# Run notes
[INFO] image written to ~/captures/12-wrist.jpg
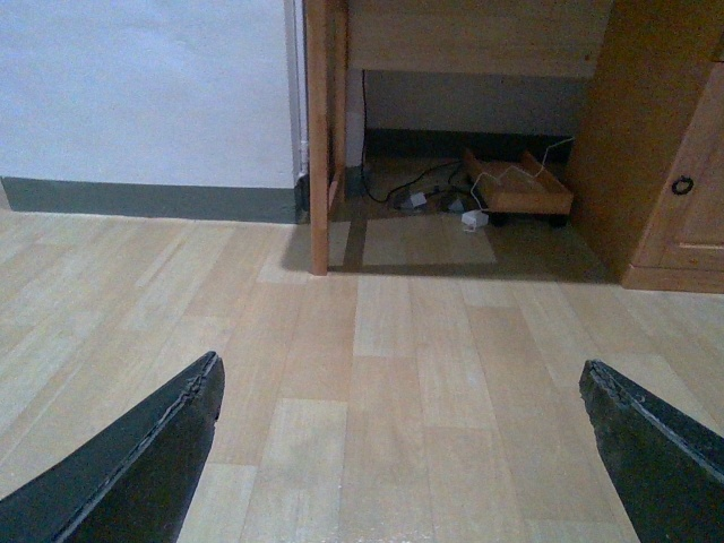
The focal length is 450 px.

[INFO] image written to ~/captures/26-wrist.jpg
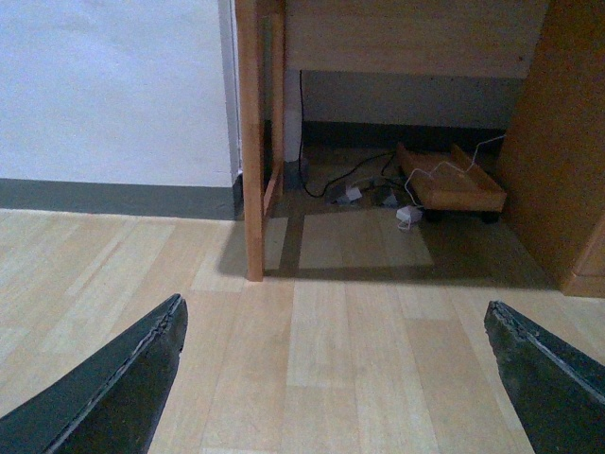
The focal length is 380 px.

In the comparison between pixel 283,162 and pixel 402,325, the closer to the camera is pixel 402,325.
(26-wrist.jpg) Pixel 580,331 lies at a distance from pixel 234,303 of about 29.9 inches.
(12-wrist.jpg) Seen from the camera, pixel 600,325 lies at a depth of 39.2 inches.
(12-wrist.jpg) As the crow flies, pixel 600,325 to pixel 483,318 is 10.2 inches.
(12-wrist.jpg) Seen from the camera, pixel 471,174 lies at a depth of 63.5 inches.
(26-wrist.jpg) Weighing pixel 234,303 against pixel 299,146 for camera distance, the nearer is pixel 234,303.
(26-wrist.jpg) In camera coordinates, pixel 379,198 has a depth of 52.6 inches.
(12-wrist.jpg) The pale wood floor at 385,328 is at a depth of 37.8 inches.
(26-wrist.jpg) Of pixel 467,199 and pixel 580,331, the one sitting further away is pixel 467,199.
